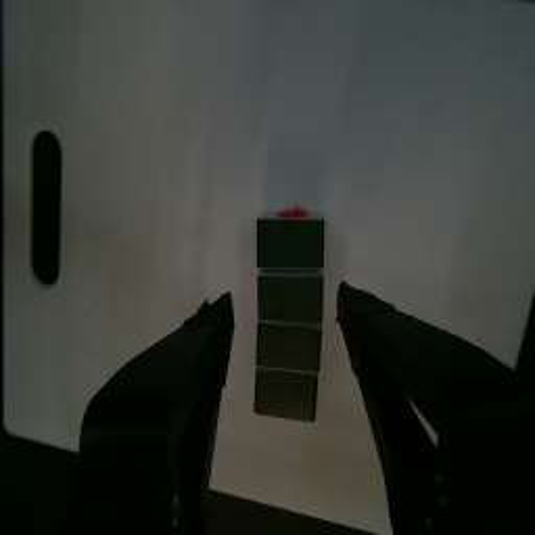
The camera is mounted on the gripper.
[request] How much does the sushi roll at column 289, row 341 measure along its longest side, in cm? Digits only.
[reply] 3.4
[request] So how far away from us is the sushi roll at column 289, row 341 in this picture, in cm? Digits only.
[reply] 18.1
